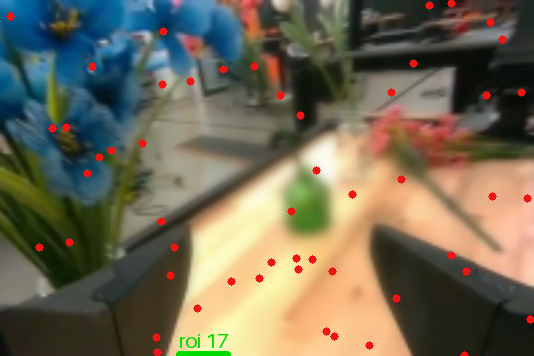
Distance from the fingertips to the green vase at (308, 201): 31.3 cm.
